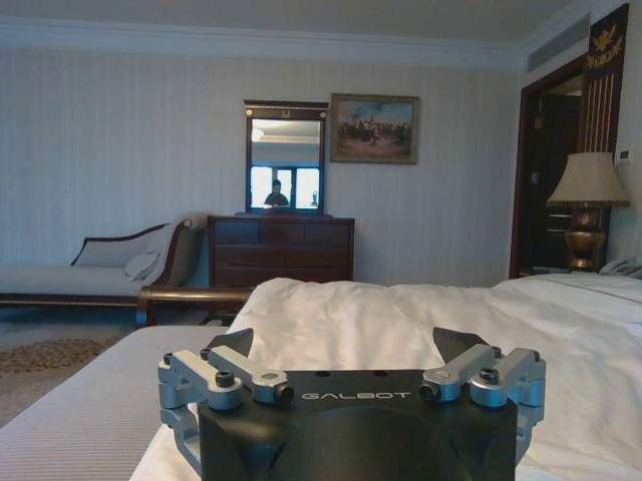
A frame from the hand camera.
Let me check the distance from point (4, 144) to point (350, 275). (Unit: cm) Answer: They're about 321.0 cm apart.
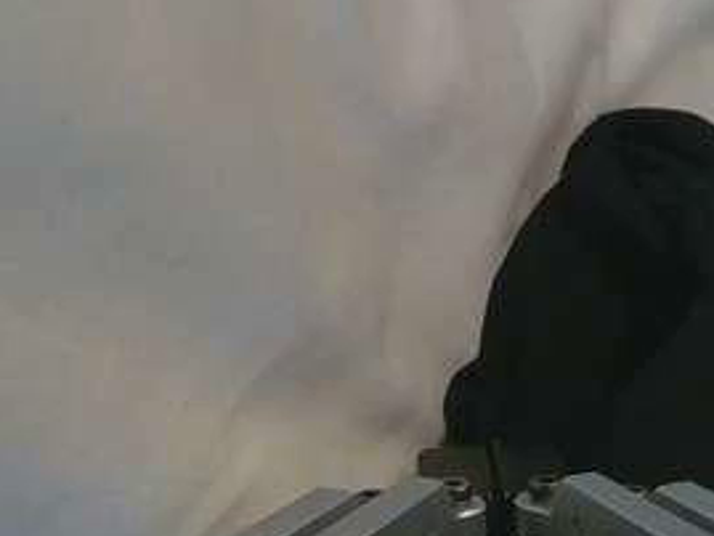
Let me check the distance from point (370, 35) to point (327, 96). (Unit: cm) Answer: They're about 2.4 cm apart.
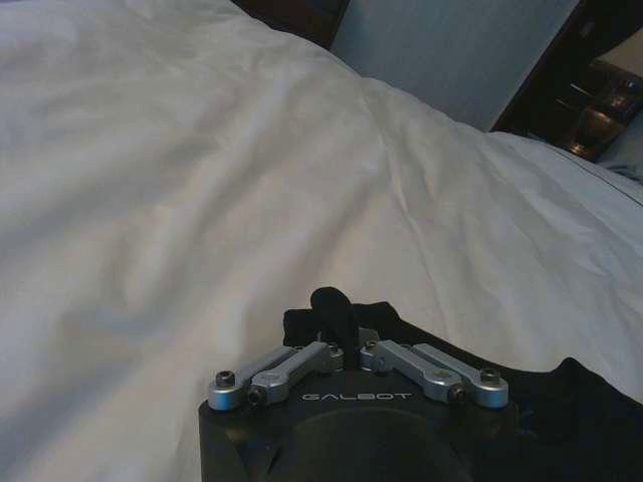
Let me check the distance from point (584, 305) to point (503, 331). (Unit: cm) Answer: They're about 18.5 cm apart.
